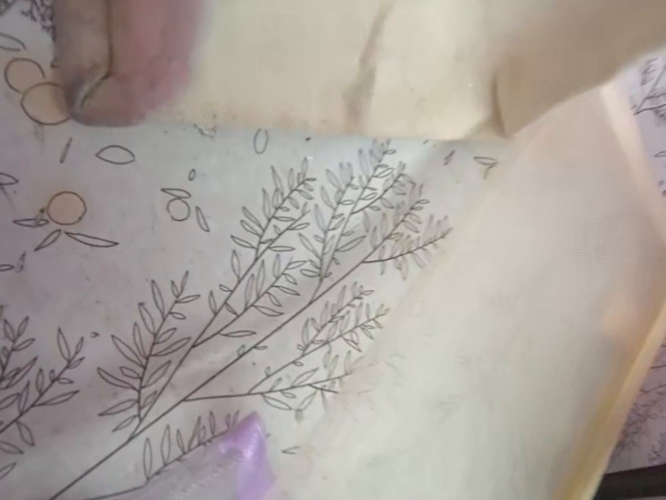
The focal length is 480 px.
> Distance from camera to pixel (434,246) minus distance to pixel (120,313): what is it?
The gap is 0.032 m.
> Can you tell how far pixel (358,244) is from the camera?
Around 0.160 m.
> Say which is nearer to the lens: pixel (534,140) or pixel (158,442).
Pixel (158,442), I think.
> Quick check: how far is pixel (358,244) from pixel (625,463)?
Just about 0.165 m.
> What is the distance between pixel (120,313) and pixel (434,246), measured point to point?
0.101 m or so.
